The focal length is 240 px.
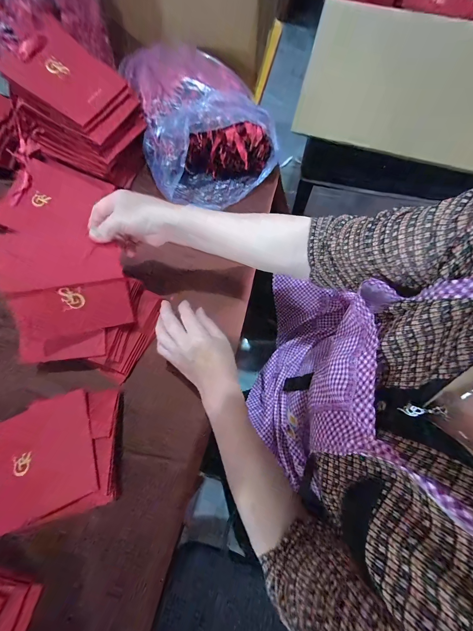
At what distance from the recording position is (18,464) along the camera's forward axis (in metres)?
0.33

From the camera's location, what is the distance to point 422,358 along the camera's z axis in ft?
0.69

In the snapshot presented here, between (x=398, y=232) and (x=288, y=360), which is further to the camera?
(x=288, y=360)

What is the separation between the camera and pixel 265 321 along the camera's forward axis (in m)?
0.92

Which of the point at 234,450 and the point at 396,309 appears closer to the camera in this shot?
the point at 396,309

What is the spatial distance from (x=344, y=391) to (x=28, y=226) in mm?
617

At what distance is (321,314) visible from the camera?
1.579ft

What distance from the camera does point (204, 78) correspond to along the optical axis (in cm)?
45.3

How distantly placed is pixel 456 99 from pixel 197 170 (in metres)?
0.53

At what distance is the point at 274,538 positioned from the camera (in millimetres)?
255

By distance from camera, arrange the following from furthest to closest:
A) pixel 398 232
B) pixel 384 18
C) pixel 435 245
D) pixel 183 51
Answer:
pixel 183 51 → pixel 384 18 → pixel 398 232 → pixel 435 245

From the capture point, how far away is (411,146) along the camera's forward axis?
22.82 inches

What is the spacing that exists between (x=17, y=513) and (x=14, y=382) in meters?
0.20

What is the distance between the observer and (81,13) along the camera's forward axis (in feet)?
1.60

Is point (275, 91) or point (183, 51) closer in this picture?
point (183, 51)

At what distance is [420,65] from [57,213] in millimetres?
749

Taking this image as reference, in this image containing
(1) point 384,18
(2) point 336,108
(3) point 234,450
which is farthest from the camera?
(2) point 336,108

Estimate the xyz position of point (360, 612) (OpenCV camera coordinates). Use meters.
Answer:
(0.086, 0.206, 0.167)

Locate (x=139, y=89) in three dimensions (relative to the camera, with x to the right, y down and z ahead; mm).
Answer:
(-186, -432, 459)

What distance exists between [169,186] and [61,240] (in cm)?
26.9

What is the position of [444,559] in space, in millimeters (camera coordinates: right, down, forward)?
(119, 140, 138)

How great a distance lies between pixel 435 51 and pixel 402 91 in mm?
74

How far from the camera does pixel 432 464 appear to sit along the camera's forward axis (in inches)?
6.32
